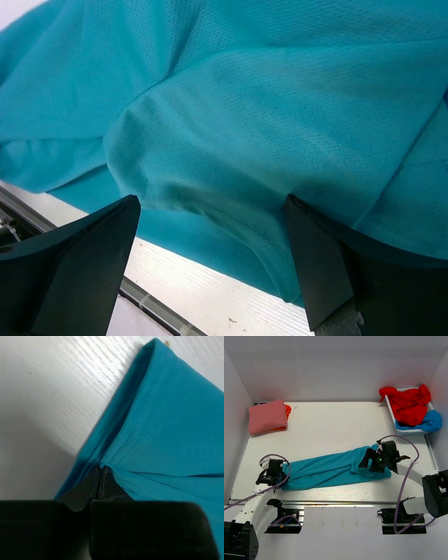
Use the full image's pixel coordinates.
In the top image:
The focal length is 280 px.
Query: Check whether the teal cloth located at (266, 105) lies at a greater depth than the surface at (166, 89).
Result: no
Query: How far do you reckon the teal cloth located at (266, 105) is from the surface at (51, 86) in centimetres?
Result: about 20.2 centimetres
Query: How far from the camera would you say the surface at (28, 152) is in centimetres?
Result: about 31.1 centimetres
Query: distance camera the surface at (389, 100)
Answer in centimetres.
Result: about 10.7 centimetres
